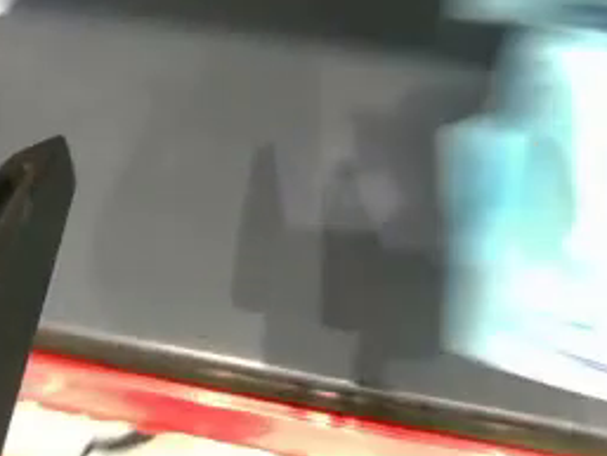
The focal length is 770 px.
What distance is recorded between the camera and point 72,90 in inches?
12.43

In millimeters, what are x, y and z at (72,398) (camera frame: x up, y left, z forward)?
(-65, 88, 300)

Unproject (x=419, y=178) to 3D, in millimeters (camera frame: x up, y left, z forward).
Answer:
(19, -45, 299)

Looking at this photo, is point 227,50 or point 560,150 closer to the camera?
point 560,150

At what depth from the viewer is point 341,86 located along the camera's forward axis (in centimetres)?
30.9

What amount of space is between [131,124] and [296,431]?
13.6 centimetres

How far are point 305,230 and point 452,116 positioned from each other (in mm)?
72

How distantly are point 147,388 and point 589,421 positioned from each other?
0.16 m

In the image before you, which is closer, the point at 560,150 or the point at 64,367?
the point at 560,150

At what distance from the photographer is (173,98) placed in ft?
1.03

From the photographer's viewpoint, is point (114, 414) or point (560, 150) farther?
point (114, 414)

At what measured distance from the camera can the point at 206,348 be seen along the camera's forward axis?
28.9 cm

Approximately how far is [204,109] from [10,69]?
0.08m

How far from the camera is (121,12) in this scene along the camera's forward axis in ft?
1.06

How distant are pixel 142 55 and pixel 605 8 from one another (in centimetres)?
18.6

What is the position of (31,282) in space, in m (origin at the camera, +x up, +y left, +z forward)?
(-0.007, 0.037, 0.107)

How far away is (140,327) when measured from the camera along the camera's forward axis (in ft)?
0.96

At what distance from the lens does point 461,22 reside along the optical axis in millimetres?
308

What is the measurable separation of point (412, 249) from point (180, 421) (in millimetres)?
108

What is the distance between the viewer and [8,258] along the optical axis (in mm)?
97

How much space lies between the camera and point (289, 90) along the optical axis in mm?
311
